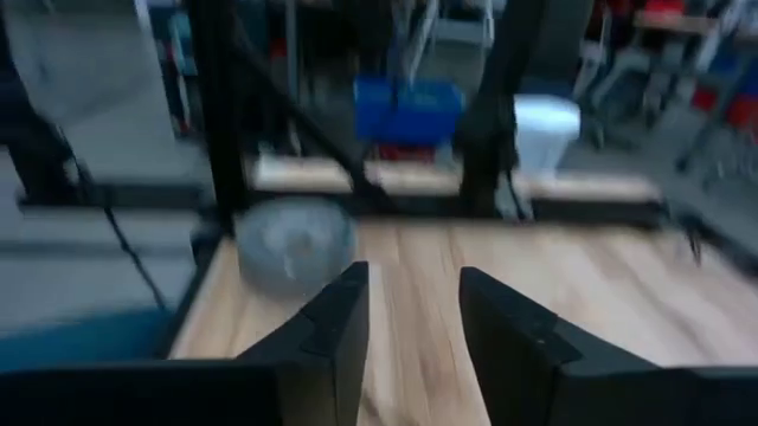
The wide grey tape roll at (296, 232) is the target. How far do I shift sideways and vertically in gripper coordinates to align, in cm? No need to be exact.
11 cm to the left; 13 cm down.
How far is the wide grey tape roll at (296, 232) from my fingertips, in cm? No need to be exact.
Around 38 cm.
